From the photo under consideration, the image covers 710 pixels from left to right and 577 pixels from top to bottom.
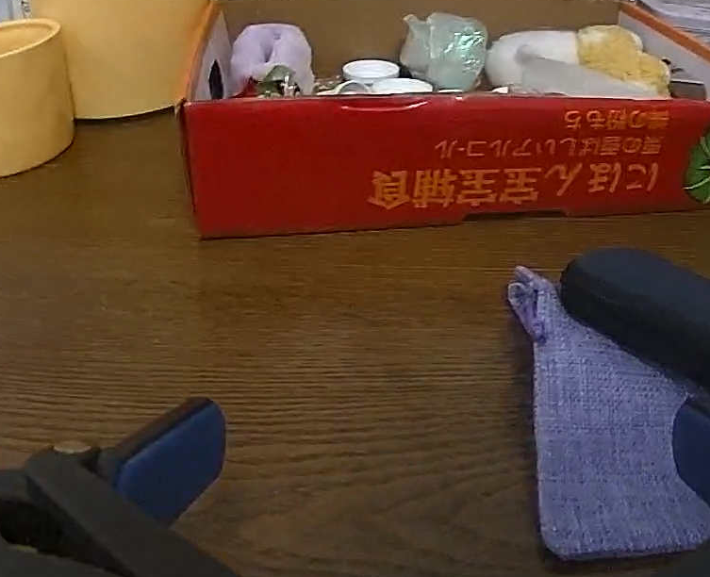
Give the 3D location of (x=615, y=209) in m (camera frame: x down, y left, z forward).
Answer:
(-0.042, -0.139, 0.359)

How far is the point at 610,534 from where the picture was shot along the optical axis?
7.80 inches

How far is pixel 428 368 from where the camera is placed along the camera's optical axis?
27.0 centimetres

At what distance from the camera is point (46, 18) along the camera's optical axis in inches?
16.61

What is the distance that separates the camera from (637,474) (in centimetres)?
21.4

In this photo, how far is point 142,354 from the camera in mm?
276

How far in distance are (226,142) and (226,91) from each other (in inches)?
5.62

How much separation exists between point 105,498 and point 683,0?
680 millimetres

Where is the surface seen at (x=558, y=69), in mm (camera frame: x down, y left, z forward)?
(-150, -138, 452)

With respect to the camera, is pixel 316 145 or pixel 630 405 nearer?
pixel 630 405

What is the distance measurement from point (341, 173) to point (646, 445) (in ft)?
0.597

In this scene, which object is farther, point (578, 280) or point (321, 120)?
point (321, 120)

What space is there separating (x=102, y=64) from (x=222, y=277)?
217 mm

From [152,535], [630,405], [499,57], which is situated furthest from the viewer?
[499,57]

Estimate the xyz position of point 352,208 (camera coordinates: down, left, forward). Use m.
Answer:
(-0.038, 0.002, 0.338)

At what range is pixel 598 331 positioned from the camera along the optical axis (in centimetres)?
25.3

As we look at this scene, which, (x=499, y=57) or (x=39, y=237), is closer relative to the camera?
(x=39, y=237)

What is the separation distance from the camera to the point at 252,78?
0.399 meters

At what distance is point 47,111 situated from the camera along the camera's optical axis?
0.405 meters

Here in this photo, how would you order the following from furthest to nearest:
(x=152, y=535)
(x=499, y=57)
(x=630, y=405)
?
(x=499, y=57), (x=630, y=405), (x=152, y=535)

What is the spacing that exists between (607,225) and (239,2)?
0.306 meters

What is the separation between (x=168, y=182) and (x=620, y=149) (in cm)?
24.9

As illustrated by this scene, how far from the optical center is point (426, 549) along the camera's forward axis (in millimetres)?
204
